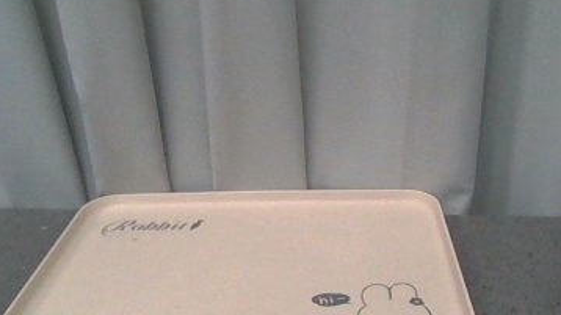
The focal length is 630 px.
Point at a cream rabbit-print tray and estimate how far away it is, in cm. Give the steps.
Location: (278, 271)
Edges: (28, 279), (460, 275)
Apparent span = sqrt((460 - 28)^2 + (279 - 275)^2) = 432 px
Physical span ≈ 37.6 cm
Distance from the camera = focal length * physical span / apparent span = 630 * 37.6 / 432 = 54.8 cm
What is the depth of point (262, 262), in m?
0.576
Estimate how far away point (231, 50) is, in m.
0.574
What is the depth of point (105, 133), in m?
0.622
